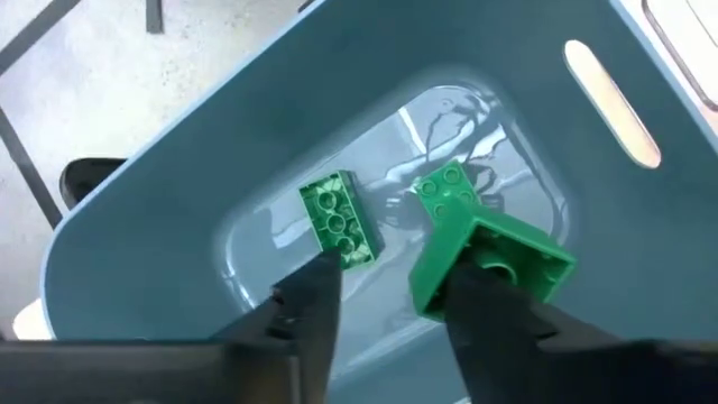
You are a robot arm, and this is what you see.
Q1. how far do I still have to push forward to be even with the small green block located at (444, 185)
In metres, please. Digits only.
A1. 0.124

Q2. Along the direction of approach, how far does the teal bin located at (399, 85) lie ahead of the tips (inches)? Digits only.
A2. 6.0

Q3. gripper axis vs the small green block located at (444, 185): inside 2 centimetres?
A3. No.

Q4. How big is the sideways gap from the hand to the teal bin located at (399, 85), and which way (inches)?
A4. right 0.5

